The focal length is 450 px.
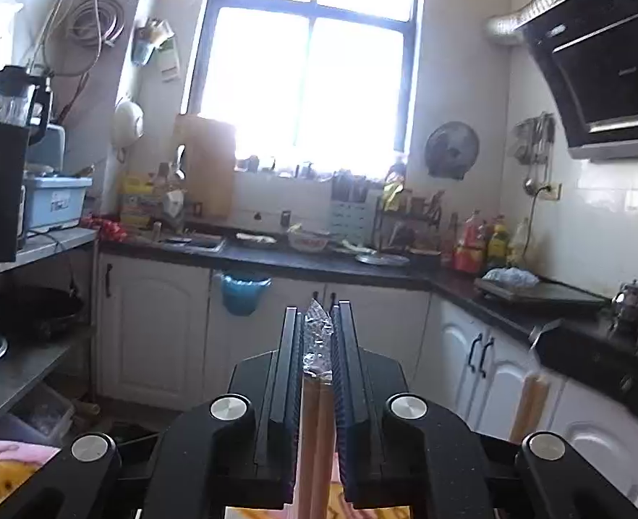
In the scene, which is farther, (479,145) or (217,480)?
(479,145)

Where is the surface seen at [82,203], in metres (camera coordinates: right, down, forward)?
(-0.850, -0.187, 1.441)

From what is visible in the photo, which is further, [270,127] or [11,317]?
[270,127]

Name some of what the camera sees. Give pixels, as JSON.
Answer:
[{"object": "clear plastic sleeve", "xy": [315, 452]}]

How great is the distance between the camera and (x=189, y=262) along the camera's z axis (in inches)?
59.60

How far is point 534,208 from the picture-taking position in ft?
6.220

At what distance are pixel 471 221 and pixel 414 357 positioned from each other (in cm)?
63.8

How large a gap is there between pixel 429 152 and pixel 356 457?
218.9 centimetres

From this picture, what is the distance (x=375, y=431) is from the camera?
77 millimetres

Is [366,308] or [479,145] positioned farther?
[479,145]

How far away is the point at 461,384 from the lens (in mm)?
1349

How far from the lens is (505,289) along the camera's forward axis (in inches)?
51.92

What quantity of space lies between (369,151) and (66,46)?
1.516 m

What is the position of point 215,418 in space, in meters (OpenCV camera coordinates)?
(-0.019, 0.029, 0.077)

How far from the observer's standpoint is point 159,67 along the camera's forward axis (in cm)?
187.2

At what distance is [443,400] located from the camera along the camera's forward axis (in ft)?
4.784

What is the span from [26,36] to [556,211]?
222.7 cm

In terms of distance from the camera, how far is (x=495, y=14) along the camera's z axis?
209.8cm
